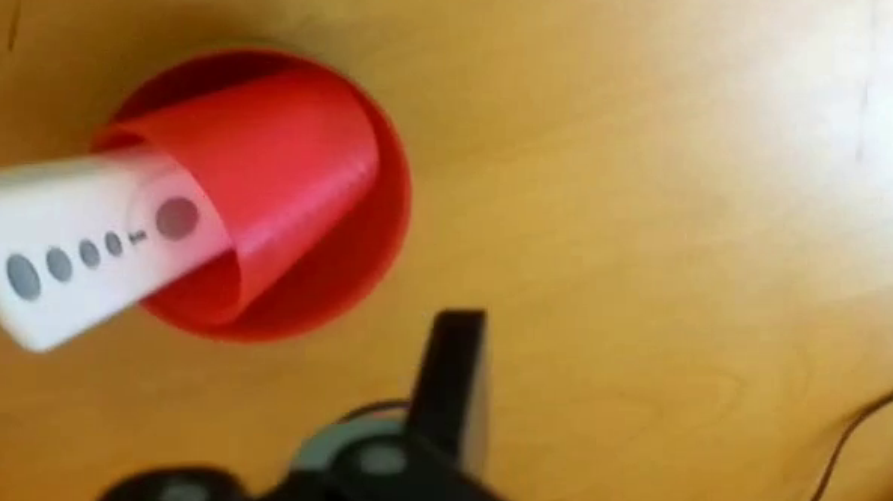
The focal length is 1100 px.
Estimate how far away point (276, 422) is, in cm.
51.9
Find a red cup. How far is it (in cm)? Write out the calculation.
Pixel: (274, 131)
Endpoints: (217, 55), (308, 329)
Size in pixels = sqrt((308 - 217)**2 + (329 - 55)**2) = 289 px
True size ~ 10.9 cm
Depth = focal length * true size / size in pixels = 1100 * 10.9 / 289 = 41.5 cm
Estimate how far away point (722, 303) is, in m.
0.574
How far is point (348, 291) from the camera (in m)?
0.438
